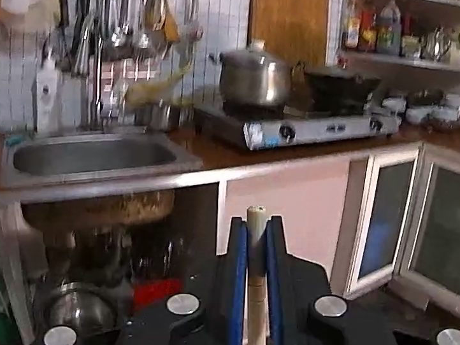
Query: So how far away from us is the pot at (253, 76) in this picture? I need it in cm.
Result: Roughly 122.5 cm.
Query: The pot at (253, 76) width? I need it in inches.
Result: 8.9 in wide.
